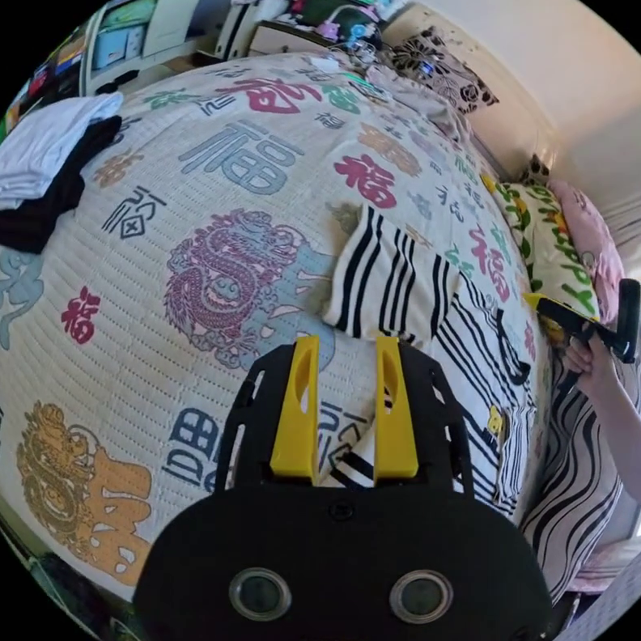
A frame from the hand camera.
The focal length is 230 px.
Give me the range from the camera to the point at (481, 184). 71.3 cm
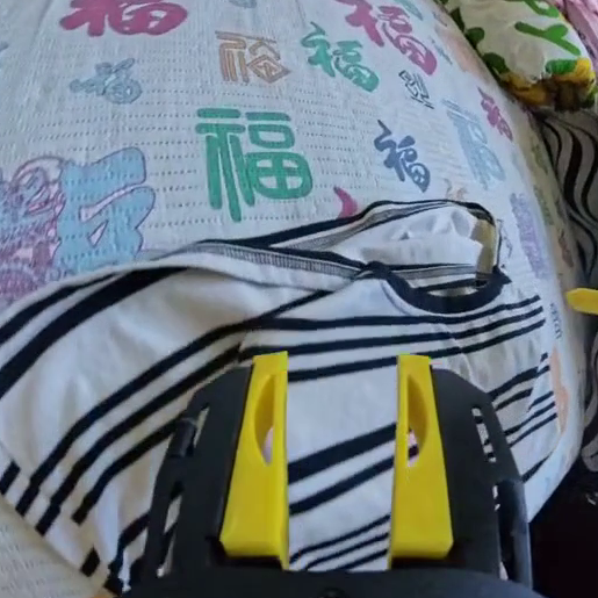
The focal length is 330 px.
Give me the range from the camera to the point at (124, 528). 15.5 cm
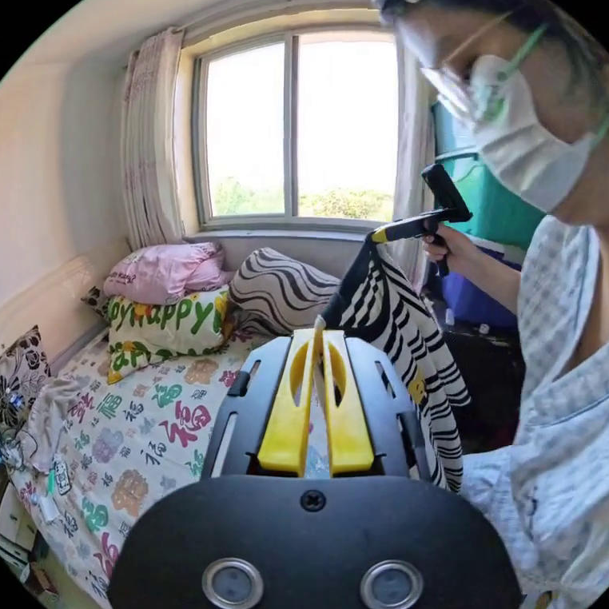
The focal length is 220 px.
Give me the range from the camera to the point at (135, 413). 81.7 cm
